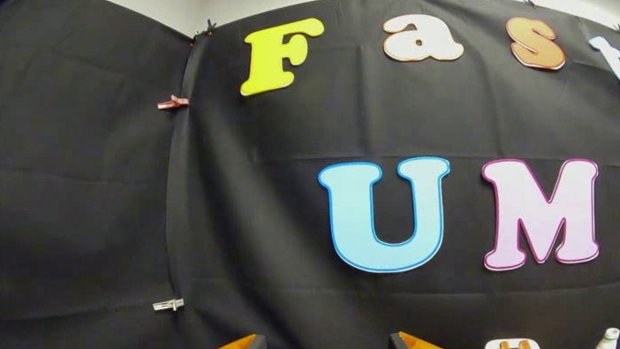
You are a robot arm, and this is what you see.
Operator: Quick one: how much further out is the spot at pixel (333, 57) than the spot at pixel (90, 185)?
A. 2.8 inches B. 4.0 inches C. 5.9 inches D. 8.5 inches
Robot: D
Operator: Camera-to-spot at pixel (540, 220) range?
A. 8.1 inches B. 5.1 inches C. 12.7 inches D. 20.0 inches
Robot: D
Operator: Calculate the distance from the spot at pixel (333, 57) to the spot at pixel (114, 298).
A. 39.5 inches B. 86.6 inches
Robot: A
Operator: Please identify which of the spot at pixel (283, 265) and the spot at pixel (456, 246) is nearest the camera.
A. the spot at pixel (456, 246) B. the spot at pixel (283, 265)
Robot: A
